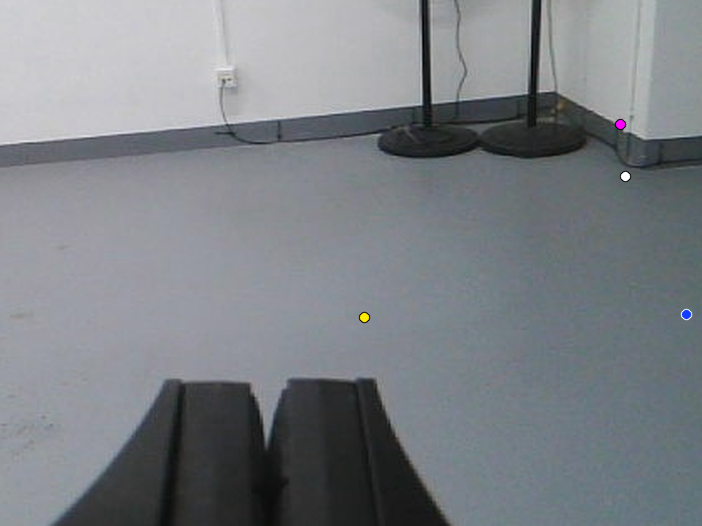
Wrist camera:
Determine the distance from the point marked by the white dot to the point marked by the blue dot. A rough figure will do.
The point marked by the white dot and the point marked by the blue dot are 3 ft apart.
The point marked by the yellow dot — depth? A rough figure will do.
Looking through the camera, the point marked by the yellow dot is about 7 ft away.
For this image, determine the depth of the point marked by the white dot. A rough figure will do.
The point marked by the white dot is at a depth of 9 ft.
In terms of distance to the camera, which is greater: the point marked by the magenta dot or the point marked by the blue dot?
For the point marked by the magenta dot versus the point marked by the blue dot, the deeper object is the point marked by the magenta dot.
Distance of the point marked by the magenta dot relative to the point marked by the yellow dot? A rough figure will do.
The distance from the point marked by the yellow dot to the point marked by the magenta dot is 5 ft.
